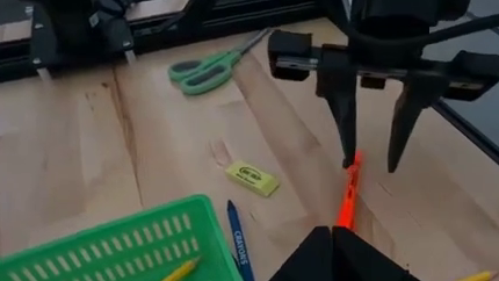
The separation between the fingertips and the orange marker measures 9 inches.
